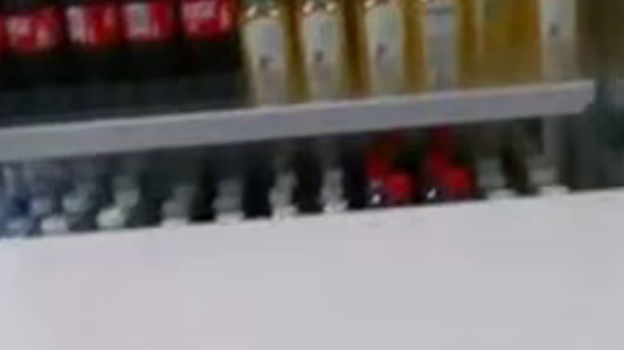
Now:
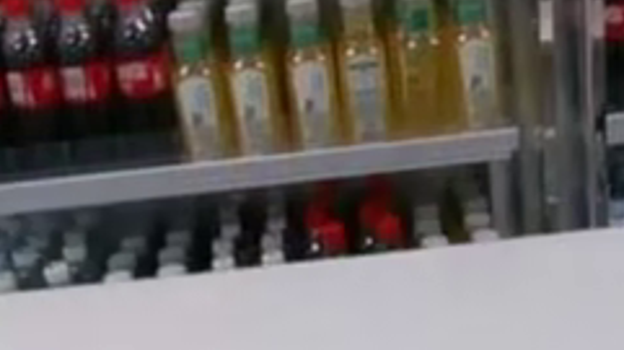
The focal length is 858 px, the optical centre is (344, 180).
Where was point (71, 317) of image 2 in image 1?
[201, 258]
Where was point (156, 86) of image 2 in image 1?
[223, 27]
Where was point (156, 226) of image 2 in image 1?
[206, 175]
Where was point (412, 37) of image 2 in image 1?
out of view
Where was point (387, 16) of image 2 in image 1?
out of view
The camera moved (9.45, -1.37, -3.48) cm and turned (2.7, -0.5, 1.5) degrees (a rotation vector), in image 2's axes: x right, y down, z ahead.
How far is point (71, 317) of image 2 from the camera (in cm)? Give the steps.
Same point in image 1: (201, 258)
Lens distortion: small
With the camera's turn undone = (201, 258) rotated by (-2.7, 0.5, -1.5) degrees = (211, 302)
Disparity in x = 211 − 71 = 140 px
Pixels from centre = 211 − 344 = -133 px
Depth = (focal length × move right − pixels from centre × move ahead) ÷ disparity = (858 × 9.45 − (-133) × (-3.48)) ÷ 140 = (8108.1 − 462.84) ÷ 140 = 7645.26 ÷ 140 = 54.6 cm
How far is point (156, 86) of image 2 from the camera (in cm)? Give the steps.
Same point in image 1: (223, 27)
Lens distortion: small
With the camera's turn undone = (223, 27) rotated by (-2.7, 0.5, -1.5) degrees = (228, 72)
Disparity in x = 228 − 156 = 72 px
Pixels from centre = 228 − 344 = -116 px
Depth = (focal length × move right − pixels from centre × move ahead) ÷ disparity = (858 × 9.45 − (-116) × (-3.48)) ÷ 72 = (8108.1 − 403.68) ÷ 72 = 7704.42 ÷ 72 = 107.0 cm
